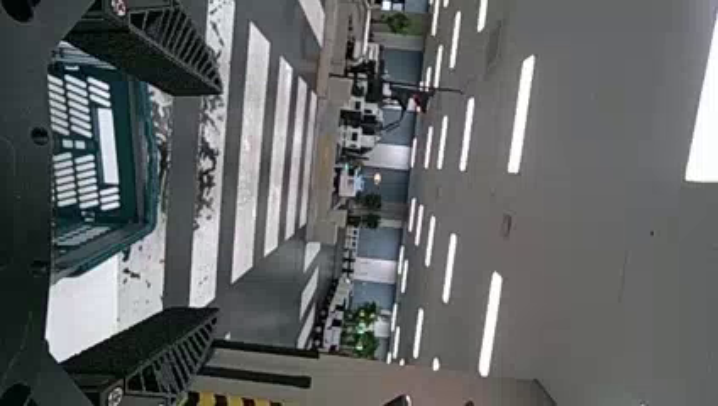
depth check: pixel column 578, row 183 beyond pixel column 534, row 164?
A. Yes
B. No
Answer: B. No
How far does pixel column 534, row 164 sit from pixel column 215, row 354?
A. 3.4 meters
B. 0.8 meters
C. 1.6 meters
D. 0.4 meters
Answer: A. 3.4 meters
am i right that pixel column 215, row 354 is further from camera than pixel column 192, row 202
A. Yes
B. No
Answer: A. Yes
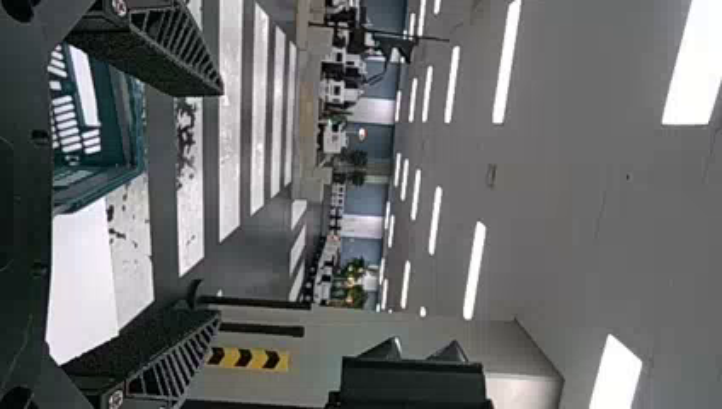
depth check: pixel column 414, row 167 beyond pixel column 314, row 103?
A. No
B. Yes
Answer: B. Yes
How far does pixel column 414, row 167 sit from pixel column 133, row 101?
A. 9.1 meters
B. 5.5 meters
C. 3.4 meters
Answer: A. 9.1 meters
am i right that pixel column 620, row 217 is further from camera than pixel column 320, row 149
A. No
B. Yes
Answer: A. No
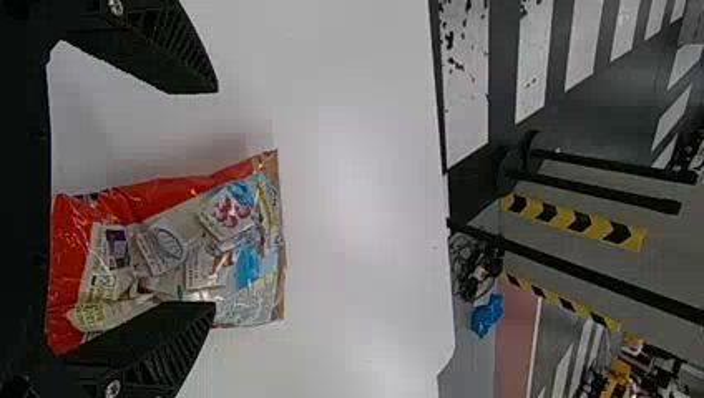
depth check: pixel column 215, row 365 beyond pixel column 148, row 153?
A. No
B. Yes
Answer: B. Yes
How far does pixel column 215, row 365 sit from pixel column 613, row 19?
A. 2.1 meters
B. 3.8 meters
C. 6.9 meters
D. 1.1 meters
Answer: B. 3.8 meters
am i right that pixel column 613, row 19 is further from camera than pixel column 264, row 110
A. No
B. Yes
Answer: B. Yes
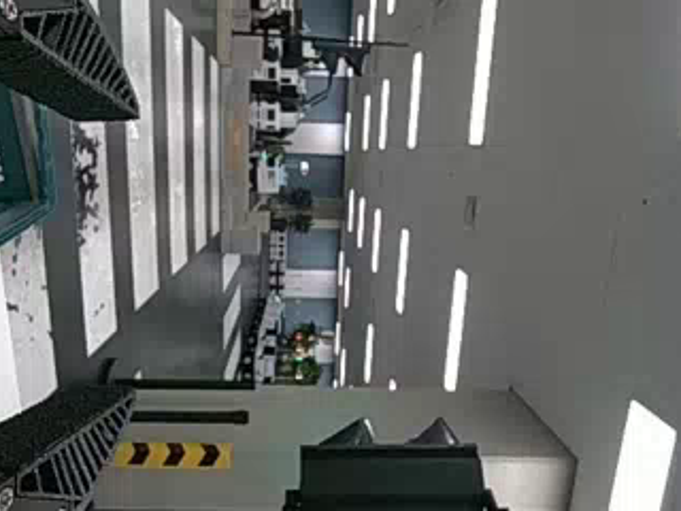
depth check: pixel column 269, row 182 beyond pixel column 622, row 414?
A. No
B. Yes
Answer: B. Yes
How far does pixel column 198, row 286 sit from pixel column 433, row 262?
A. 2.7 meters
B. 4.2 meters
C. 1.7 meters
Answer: A. 2.7 meters
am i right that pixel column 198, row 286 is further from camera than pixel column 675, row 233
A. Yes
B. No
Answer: A. Yes
